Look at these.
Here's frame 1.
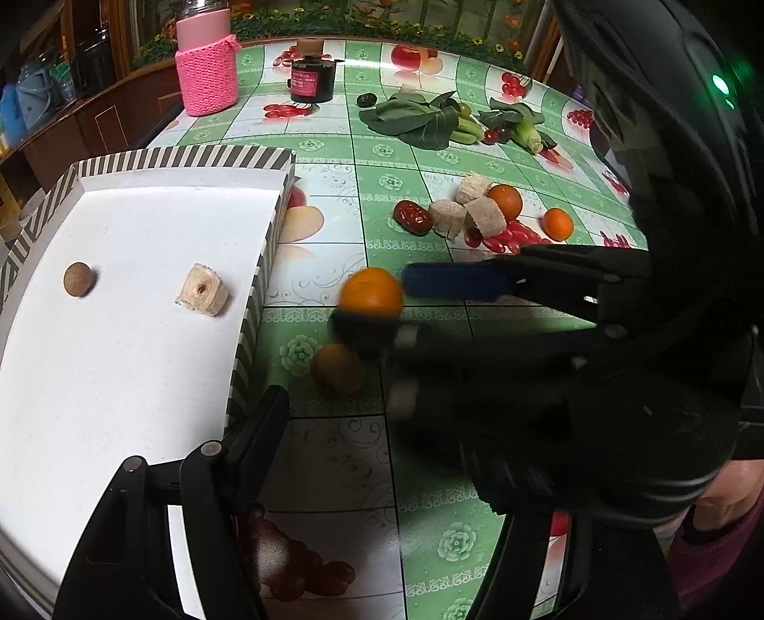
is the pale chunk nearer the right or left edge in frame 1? left
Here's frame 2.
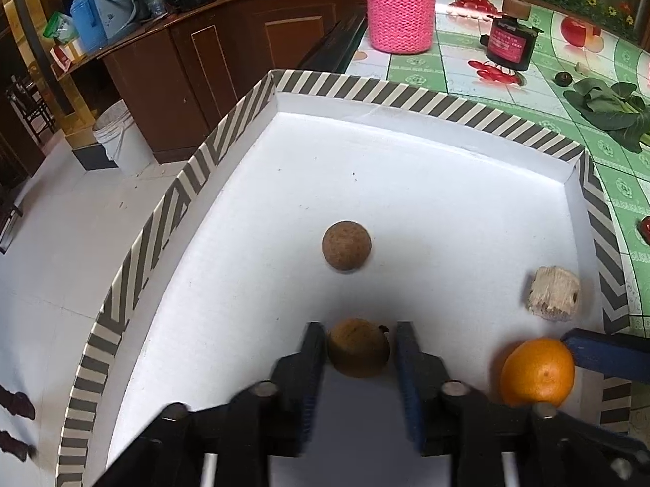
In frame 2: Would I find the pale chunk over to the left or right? right
